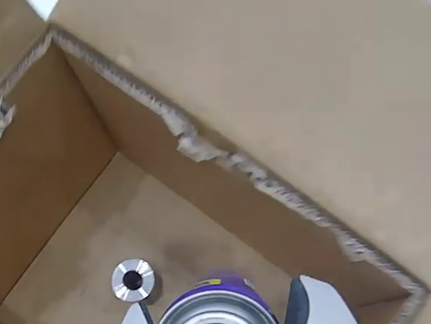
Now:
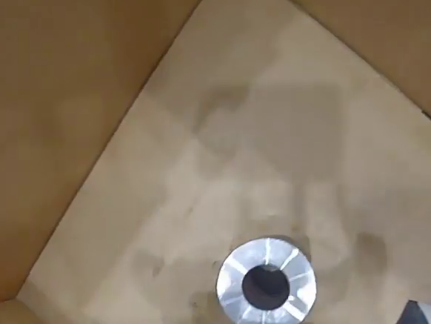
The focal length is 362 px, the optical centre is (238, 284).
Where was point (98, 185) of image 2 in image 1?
[50, 251]
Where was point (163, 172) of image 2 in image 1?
[86, 242]
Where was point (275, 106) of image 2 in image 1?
[139, 211]
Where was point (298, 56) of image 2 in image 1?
[149, 191]
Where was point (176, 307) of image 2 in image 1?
[92, 311]
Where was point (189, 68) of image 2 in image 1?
[100, 196]
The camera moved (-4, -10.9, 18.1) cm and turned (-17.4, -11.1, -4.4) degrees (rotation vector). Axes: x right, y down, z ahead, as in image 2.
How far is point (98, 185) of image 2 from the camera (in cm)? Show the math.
Match in image 1: (50, 251)
Lens distortion: small
With the camera's turn undone = (50, 251) rotated by (17.4, 11.1, 4.4) degrees = (128, 128)
Shift in y = 128 − 185 = -57 px
Pixels from centre = 128 − 284 = -156 px
Depth = (focal length × move down − pixels from centre × move ahead) ÷ shift = (362 × (-10.9) − (-156) × 18.1) ÷ (-57) = (-3945.8 − (-2823.6)) ÷ (-57) = -1122.2 ÷ (-57) = 19.7 cm
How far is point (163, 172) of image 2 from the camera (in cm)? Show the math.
Match in image 1: (86, 242)
Lens distortion: small
With the camera's turn undone = (86, 242) rotated by (17.4, 11.1, 4.4) degrees = (162, 119)
Shift in y = 119 − 172 = -53 px
Pixels from centre = 119 − 284 = -165 px
Depth = (focal length × move down − pixels from centre × move ahead) ÷ shift = (362 × (-10.9) − (-165) × 18.1) ÷ (-53) = (-3945.8 − (-2986.5)) ÷ (-53) = -959.3 ÷ (-53) = 18.1 cm
